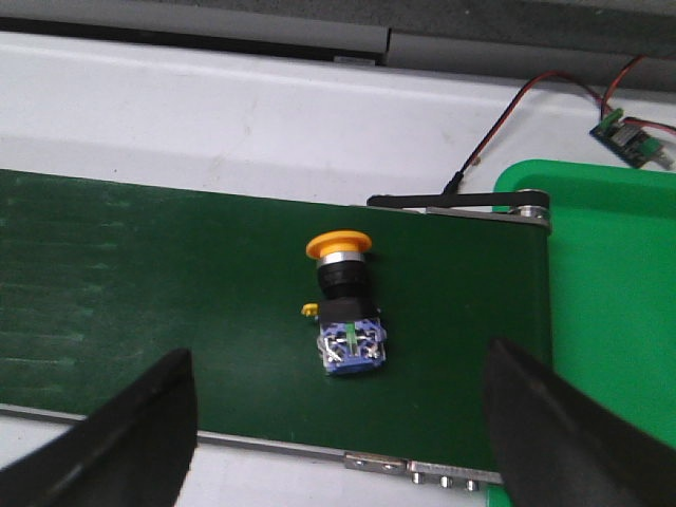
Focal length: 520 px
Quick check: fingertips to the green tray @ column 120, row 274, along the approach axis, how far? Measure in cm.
Roughly 18.6 cm ahead of the tips.

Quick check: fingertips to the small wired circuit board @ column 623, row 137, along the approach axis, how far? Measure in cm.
Roughly 33.1 cm ahead of the tips.

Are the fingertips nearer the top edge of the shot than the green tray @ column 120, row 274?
No.

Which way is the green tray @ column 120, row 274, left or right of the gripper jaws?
Should be left.

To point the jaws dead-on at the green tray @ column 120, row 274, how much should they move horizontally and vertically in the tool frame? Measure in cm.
You'd move 13.2 cm to the left and 5.7 cm down.

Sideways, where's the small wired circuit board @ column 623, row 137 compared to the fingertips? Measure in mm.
229 mm to the right.

